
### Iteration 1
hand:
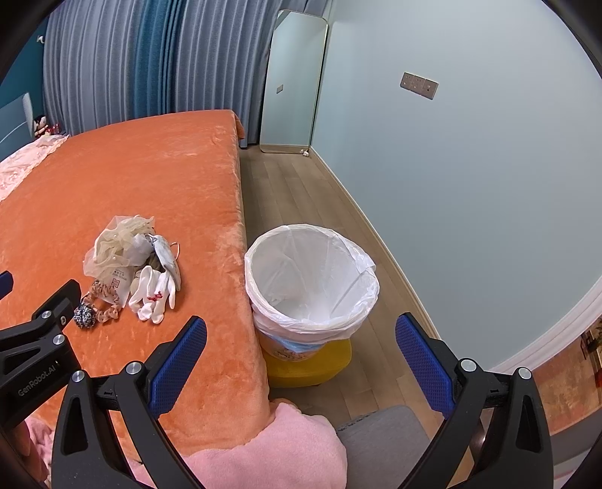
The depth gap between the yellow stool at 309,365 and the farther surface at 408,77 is twenty-nine centimetres.
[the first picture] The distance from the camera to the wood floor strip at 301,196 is one hundred fifty-five centimetres.

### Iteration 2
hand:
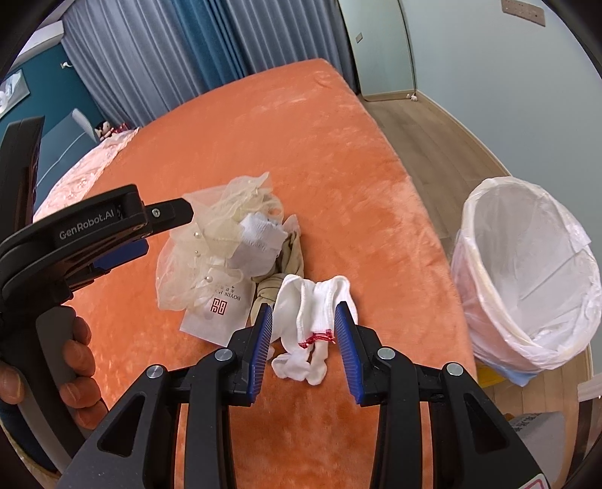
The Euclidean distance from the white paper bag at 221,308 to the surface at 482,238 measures thirty-eight centimetres.
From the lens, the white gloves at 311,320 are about eighteen centimetres away.

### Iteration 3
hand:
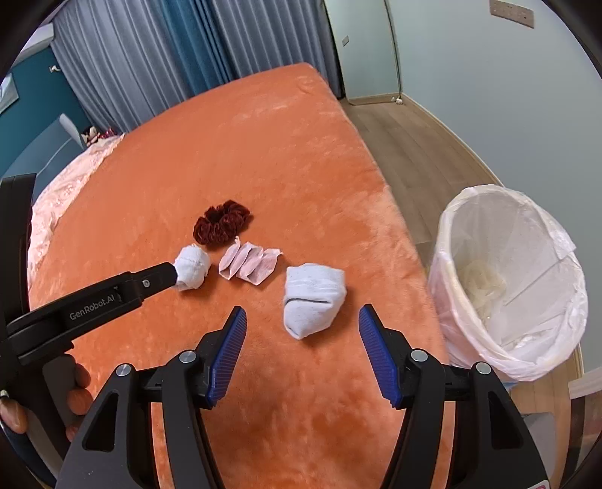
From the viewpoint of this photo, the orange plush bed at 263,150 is forty-four centimetres away.

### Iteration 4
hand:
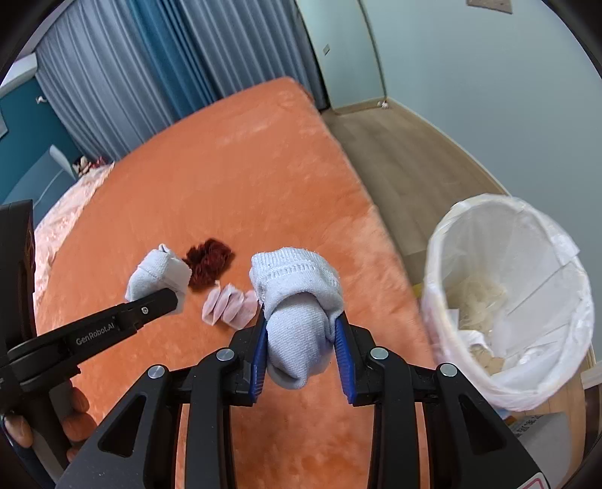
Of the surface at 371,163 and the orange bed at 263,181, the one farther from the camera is the surface at 371,163.
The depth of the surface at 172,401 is six centimetres.

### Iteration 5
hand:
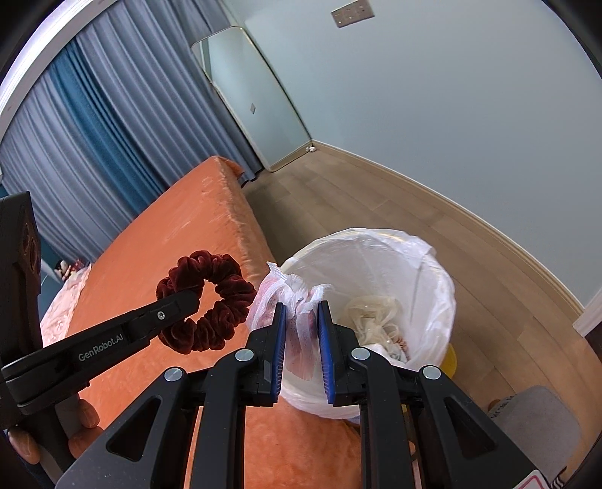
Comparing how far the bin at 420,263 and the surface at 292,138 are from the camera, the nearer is the bin at 420,263.
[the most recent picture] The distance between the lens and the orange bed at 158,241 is eighty centimetres.
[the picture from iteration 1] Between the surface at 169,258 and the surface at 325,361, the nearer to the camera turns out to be the surface at 169,258.
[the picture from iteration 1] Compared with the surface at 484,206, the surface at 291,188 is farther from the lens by ninety-five centimetres.
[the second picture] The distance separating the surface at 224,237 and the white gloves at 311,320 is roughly ten centimetres.
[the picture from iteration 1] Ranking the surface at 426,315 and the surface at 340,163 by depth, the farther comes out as the surface at 340,163.
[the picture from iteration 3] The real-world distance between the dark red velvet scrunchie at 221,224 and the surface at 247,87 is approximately ninety-five centimetres.
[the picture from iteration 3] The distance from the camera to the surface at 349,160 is thirty-seven centimetres.
